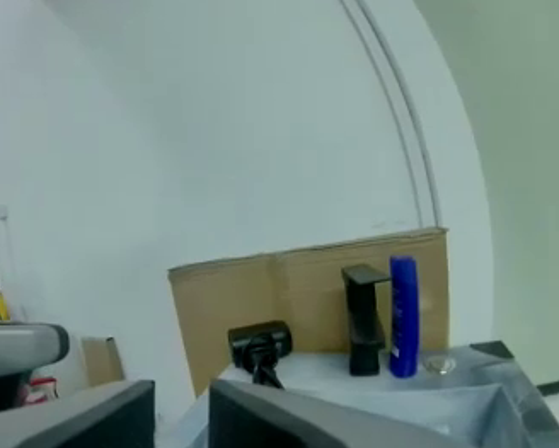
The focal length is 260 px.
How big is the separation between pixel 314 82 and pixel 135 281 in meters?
0.687

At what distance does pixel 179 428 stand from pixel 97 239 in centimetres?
68.1

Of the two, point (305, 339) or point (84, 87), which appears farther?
point (84, 87)

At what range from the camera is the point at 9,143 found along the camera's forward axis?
2.887ft

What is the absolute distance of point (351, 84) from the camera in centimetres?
49.5

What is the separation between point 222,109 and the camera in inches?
22.17

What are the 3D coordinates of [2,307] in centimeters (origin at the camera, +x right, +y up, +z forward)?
(-177.6, -53.2, 97.7)

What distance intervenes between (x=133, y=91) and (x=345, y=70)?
1.811 feet

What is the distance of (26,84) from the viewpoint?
2.645 ft

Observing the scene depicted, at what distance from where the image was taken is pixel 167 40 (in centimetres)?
58.7

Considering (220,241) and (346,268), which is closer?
(346,268)

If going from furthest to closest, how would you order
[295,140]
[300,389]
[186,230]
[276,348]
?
[186,230] > [295,140] > [276,348] > [300,389]

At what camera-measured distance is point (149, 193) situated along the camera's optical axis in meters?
0.629

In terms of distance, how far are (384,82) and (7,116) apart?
1.764 meters

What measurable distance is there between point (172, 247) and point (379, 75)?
590mm

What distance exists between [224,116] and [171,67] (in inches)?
8.87

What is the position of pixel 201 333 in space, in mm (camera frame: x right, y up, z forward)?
(-182, -276, 592)

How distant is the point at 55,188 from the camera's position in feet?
2.484

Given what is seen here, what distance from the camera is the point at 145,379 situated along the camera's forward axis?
0.680 meters

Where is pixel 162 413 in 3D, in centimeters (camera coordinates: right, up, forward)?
(-34.9, -64.7, 67.0)

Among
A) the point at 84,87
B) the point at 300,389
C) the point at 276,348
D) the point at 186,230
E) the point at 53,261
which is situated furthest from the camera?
the point at 53,261

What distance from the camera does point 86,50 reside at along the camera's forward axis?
671mm
